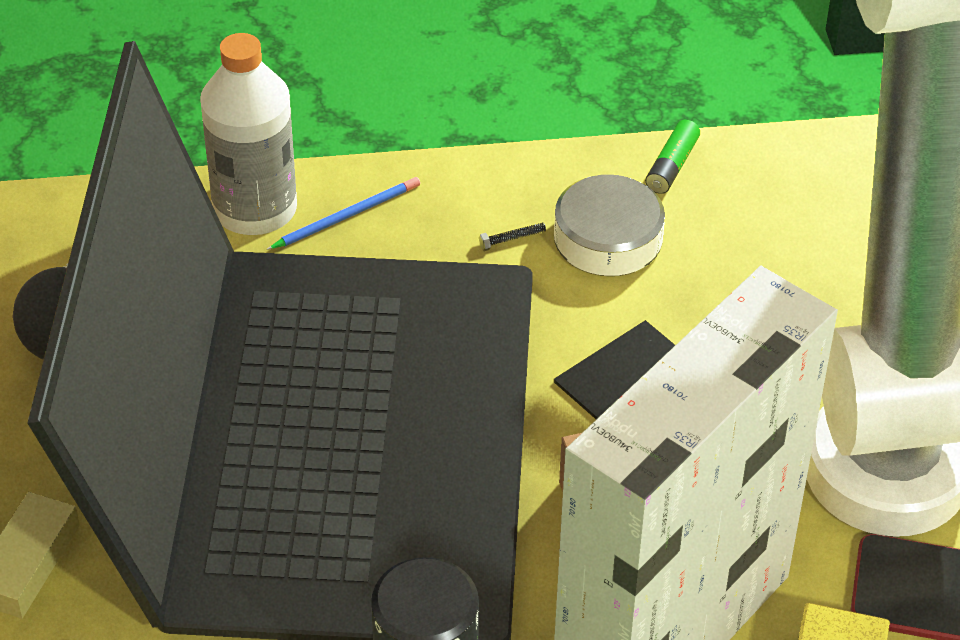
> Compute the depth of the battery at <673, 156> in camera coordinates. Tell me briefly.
The depth is 179 centimeters.
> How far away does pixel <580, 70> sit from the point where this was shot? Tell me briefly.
The depth is 288 centimeters.
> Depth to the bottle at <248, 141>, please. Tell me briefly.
169 centimeters.
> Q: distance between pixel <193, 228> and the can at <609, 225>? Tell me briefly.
It's about 32 centimeters.
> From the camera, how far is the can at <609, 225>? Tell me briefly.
Looks like 172 centimeters.
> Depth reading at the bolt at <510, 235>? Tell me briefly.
Maybe 175 centimeters.
